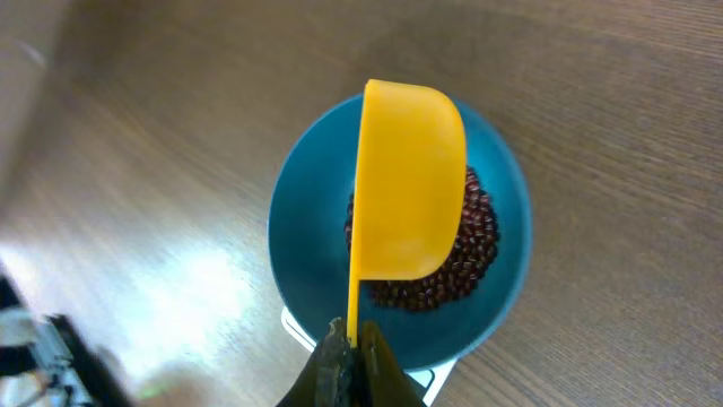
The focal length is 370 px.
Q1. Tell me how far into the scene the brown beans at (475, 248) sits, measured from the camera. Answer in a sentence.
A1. The camera depth at the brown beans at (475, 248) is 0.250 metres.

